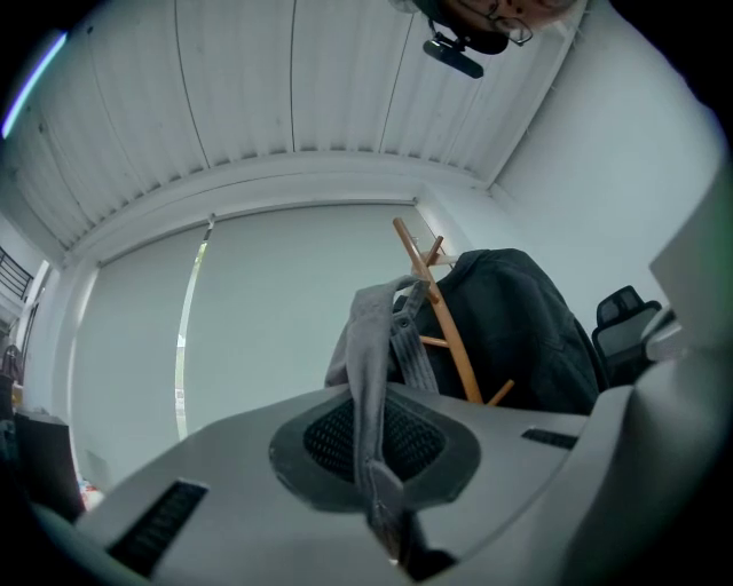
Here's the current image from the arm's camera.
is pixel (477, 213) closer than 3 m to the camera Answer: Yes
how much farther is pixel (359, 207) compared to pixel (278, 230)
Answer in meters. Answer: 0.25 m
Does pixel (237, 187) lie beyond 0.6 m of the camera? Answer: Yes
Estimate how far from the lens pixel (498, 189) is. Answer in meters. Answer: 1.52 m
Please tell me the depth of pixel (506, 190) as seen from the camera. Answer in meters. Answer: 1.45 m
Need depth of pixel (265, 206) from the camera. Answer in meters. Answer: 1.14 m
